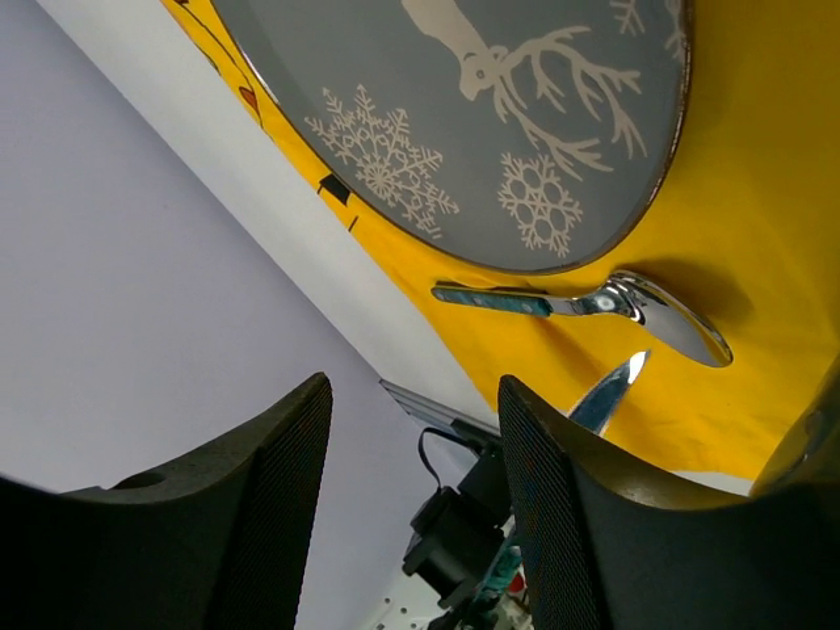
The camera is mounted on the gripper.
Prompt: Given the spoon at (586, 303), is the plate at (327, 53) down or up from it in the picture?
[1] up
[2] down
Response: [1] up

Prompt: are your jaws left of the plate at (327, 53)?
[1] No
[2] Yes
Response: [1] No

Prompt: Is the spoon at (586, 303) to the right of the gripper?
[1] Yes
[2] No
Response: [1] Yes

